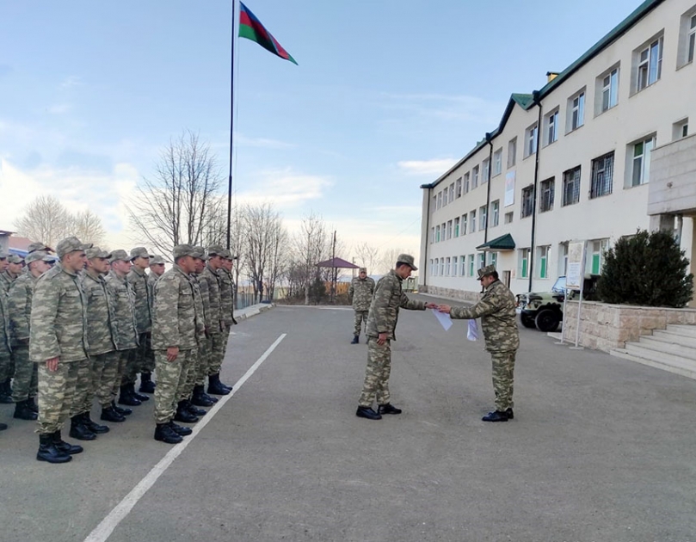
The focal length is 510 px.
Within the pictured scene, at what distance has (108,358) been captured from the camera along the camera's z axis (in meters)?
5.67

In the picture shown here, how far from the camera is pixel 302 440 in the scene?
16.9 feet

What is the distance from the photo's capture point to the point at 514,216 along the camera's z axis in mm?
29062

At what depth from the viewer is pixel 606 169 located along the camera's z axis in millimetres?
19531

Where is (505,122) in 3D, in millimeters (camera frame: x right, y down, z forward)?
(9708, -9151, 31500)

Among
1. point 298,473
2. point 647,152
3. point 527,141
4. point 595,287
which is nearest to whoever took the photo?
point 298,473

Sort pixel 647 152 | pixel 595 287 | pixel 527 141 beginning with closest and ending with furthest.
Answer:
pixel 595 287, pixel 647 152, pixel 527 141

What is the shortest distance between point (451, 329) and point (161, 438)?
42.4 feet

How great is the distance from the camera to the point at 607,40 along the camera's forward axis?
63.2 feet

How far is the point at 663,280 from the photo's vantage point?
477 inches

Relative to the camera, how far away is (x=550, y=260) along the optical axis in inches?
937

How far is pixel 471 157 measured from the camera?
3903 cm

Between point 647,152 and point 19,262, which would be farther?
point 647,152

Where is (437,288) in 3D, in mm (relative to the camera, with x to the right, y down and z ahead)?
(8139, 1604, 46469)

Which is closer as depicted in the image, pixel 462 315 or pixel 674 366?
pixel 462 315

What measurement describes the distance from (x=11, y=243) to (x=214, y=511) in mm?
42497

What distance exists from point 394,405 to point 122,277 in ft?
12.4

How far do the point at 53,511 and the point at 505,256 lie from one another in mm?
28946

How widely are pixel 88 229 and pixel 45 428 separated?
5140cm

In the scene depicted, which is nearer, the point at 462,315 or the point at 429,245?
the point at 462,315

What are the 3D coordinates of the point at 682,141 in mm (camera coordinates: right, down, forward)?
(8092, -3131, 12352)

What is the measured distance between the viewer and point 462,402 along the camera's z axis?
6938 millimetres

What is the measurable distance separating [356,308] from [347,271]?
172 ft
